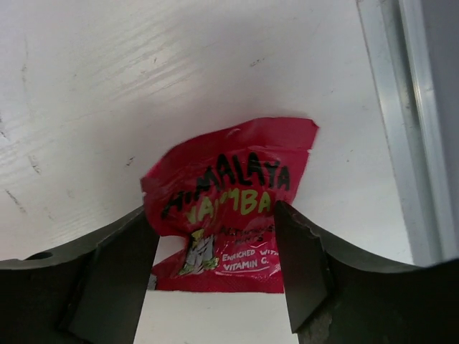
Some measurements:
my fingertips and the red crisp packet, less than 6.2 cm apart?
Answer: yes
